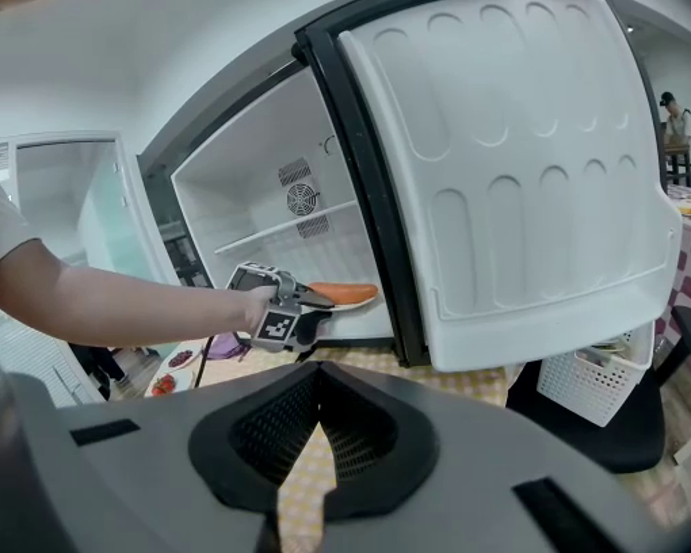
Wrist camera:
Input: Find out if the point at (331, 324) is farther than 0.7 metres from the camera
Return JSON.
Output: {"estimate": false}
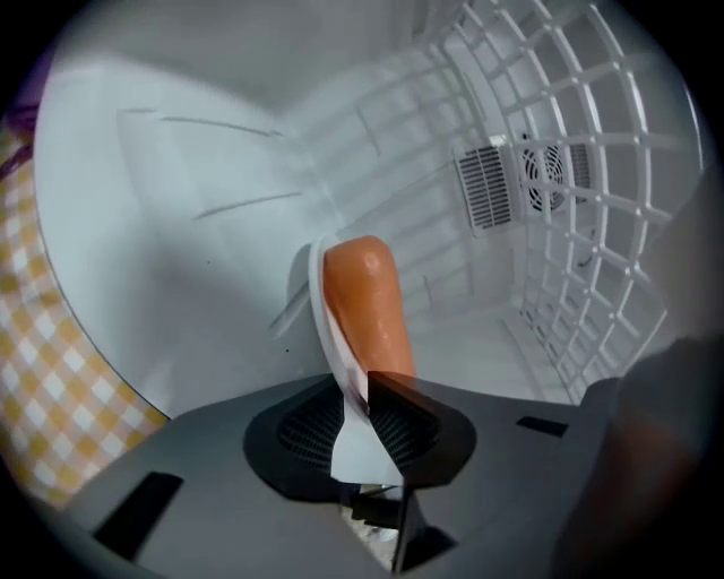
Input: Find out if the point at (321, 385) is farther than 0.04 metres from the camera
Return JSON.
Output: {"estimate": true}
